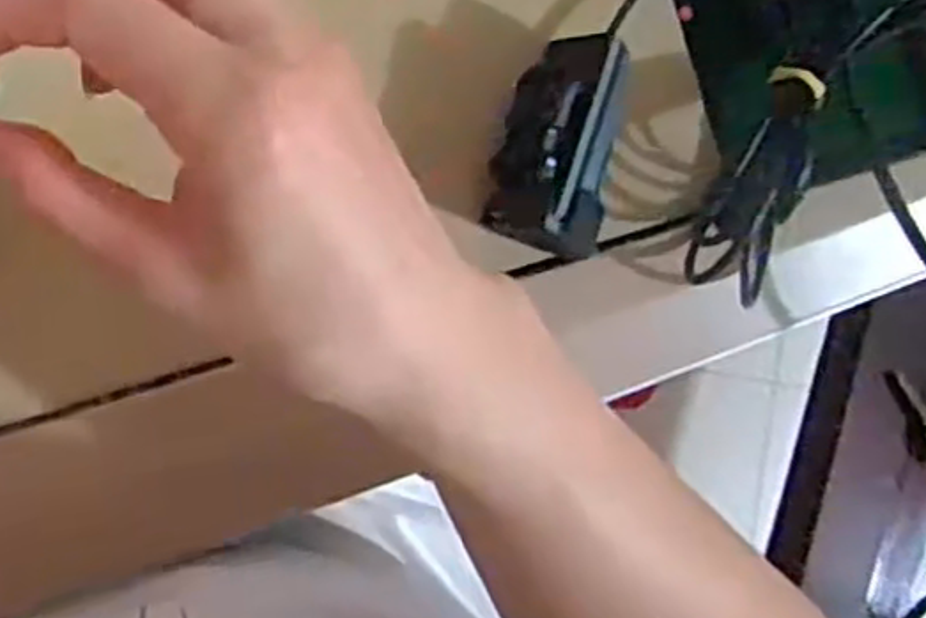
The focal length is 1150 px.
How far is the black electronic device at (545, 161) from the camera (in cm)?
40.6
